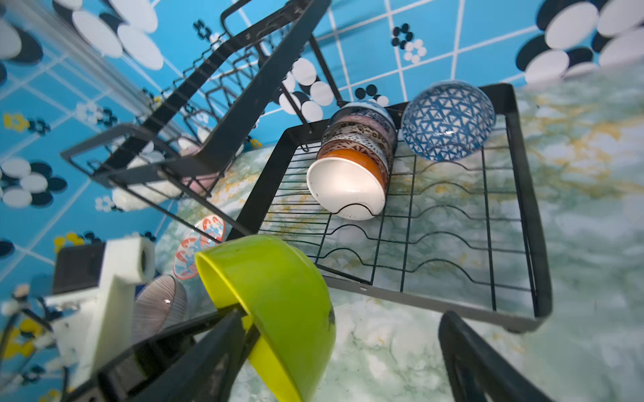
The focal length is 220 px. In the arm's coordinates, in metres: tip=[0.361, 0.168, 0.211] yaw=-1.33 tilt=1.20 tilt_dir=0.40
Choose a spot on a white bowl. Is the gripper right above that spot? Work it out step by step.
White bowl: pixel (340, 183)
Where the gripper would land: (408, 372)
Gap right in the image ≈ -0.053 m
Gap up in the image ≈ 0.229 m
Image right, in the arm's axes = (cos(yaw), sin(yaw)) = (cos(-1.33), sin(-1.33)) = (0.238, -0.971)
Image up, in the arm's axes = (-sin(yaw), cos(yaw)) = (0.971, 0.238)
Move = gap right * image right + gap up * image up = -0.053 * (0.238, -0.971) + 0.229 * (0.971, 0.238) = (0.210, 0.106) m
New position = tip + move = (0.361, 0.168) + (0.210, 0.106) = (0.571, 0.274) m
Distance to move = sqrt(0.210^2 + 0.106^2) = 0.235 m
Lined up (within 0.02 m)? 0.235 >= 0.02, so no
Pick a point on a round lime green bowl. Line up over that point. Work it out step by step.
Round lime green bowl: pixel (256, 272)
Where the gripper would land: (408, 372)
Gap right in the image ≈ -0.049 m
Gap up in the image ≈ 0.028 m
Image right, in the arm's axes = (cos(yaw), sin(yaw)) = (cos(-1.33), sin(-1.33)) = (0.238, -0.971)
Image up, in the arm's axes = (-sin(yaw), cos(yaw)) = (0.971, 0.238)
Move = gap right * image right + gap up * image up = -0.049 * (0.238, -0.971) + 0.028 * (0.971, 0.238) = (0.016, 0.054) m
New position = tip + move = (0.361, 0.168) + (0.016, 0.054) = (0.377, 0.222) m
Distance to move = sqrt(0.016^2 + 0.054^2) = 0.056 m
Lined up to begin with (within 0.02 m)? 0.056 >= 0.02, so no
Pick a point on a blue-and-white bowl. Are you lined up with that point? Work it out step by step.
Blue-and-white bowl: pixel (448, 118)
Where the gripper would land: (408, 372)
Gap right in the image ≈ 0.122 m
Gap up in the image ≈ 0.276 m
Image right, in the arm's axes = (cos(yaw), sin(yaw)) = (cos(-1.33), sin(-1.33)) = (0.238, -0.971)
Image up, in the arm's axes = (-sin(yaw), cos(yaw)) = (0.971, 0.238)
Move = gap right * image right + gap up * image up = 0.122 * (0.238, -0.971) + 0.276 * (0.971, 0.238) = (0.297, -0.053) m
New position = tip + move = (0.361, 0.168) + (0.297, -0.053) = (0.658, 0.115) m
Distance to move = sqrt(0.297^2 + (-0.053)^2) = 0.302 m
Lined up (within 0.02 m)? 0.302 >= 0.02, so no
